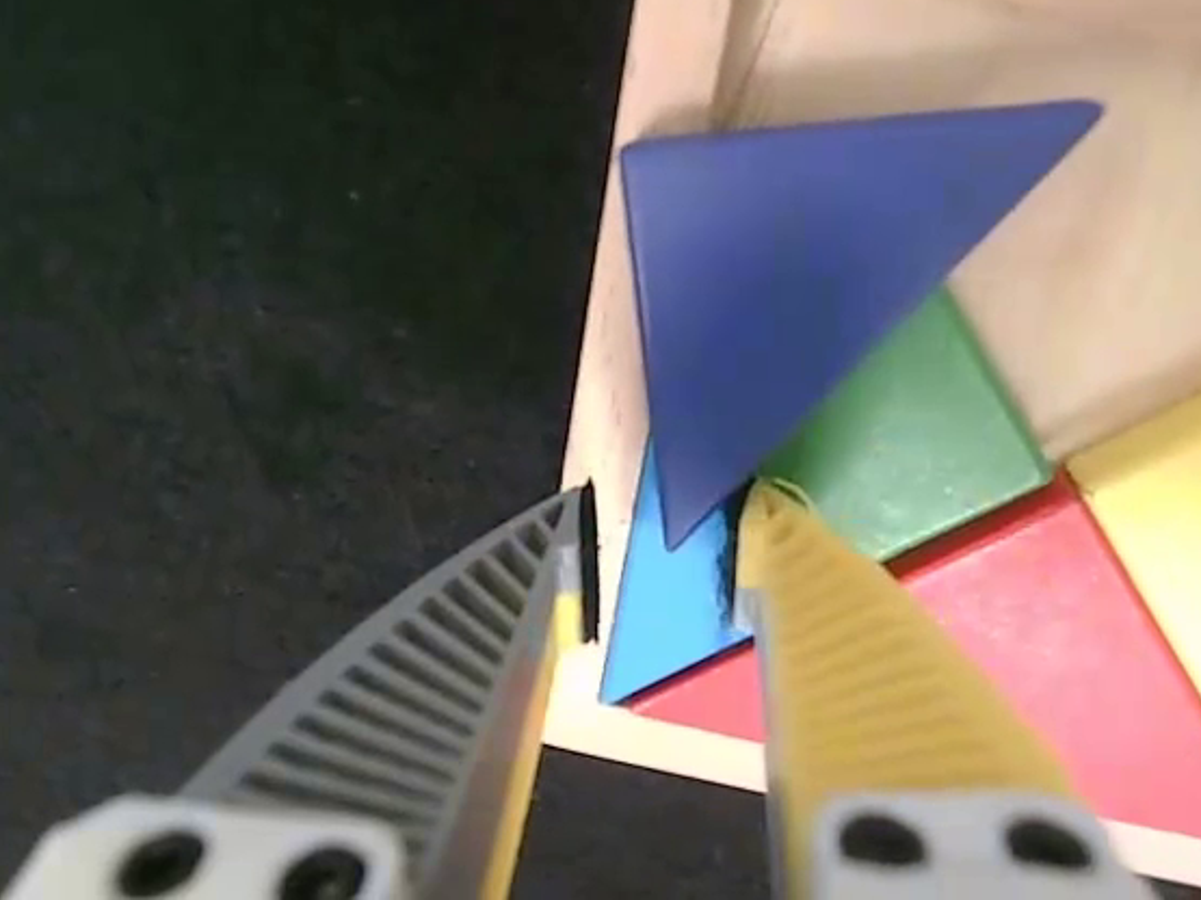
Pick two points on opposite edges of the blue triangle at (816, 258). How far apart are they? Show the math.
Real size ~ 3.1 cm
Endpoints: (692, 136), (888, 329)
Size in pixels = sqrt((888 - 692)**2 + (329 - 136)**2) = 275 px
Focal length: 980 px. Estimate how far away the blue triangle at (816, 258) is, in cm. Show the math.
Depth = focal length * real size / size in pixels = 980 * 3.1 / 275 = 11.0 cm
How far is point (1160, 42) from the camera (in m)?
0.103
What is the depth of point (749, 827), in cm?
15.3
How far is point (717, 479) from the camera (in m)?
0.116
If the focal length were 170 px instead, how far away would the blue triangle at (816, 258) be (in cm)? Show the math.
Depth = focal length * real size / size in pixels = 170 * 3.1 / 275 = 1.9 cm
